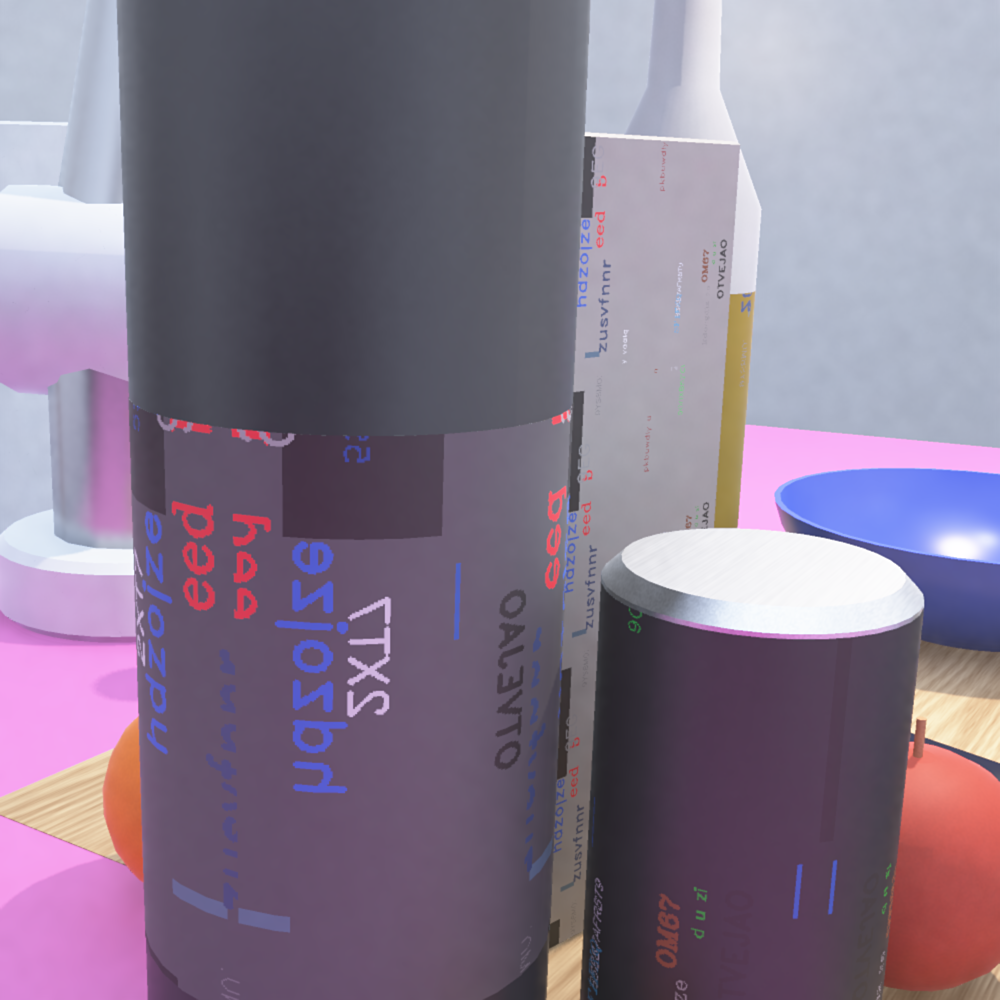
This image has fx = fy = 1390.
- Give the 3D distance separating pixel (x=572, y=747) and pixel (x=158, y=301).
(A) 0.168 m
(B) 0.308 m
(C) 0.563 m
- A
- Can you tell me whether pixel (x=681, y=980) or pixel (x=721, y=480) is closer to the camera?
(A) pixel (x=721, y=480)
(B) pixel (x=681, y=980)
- B
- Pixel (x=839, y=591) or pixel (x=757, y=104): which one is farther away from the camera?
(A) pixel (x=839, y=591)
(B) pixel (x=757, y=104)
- B
